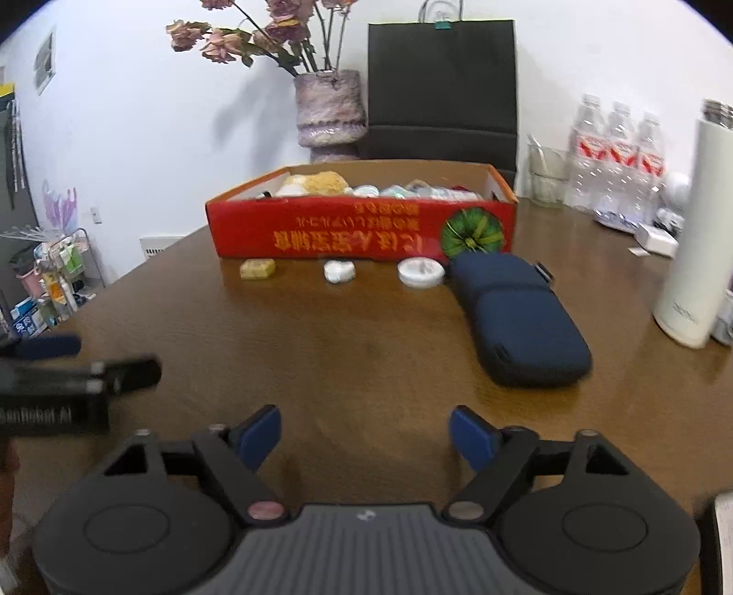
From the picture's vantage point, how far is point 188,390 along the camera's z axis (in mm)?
199

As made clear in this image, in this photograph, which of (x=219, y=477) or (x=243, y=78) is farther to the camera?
(x=243, y=78)

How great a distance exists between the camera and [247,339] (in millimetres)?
241

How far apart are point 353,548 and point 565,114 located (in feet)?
2.264

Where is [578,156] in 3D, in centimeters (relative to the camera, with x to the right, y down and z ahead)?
(36.1, -29.6, 44.9)

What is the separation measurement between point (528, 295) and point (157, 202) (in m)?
1.171

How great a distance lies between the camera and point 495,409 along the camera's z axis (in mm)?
177

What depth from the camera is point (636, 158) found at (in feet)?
1.305

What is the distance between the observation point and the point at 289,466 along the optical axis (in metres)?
0.154

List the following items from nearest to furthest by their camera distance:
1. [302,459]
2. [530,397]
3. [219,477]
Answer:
[219,477] < [302,459] < [530,397]

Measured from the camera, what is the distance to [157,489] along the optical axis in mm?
54

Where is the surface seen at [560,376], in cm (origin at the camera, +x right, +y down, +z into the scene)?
(10.8, 2.7, 16.8)

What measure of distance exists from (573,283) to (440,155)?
1.081 ft

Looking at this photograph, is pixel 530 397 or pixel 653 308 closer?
pixel 530 397

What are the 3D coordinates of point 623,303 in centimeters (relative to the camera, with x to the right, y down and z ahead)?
(24.2, -2.4, 25.6)

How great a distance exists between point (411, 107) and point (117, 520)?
1.950 ft

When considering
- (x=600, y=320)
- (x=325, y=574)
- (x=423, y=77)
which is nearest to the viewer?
(x=325, y=574)

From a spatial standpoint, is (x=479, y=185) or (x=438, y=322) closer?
(x=438, y=322)

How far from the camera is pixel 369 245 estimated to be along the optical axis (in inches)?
12.62

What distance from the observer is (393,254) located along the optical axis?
32.1 centimetres

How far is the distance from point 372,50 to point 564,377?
1.859 feet

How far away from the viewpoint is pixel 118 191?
3.203ft

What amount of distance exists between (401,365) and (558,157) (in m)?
0.544
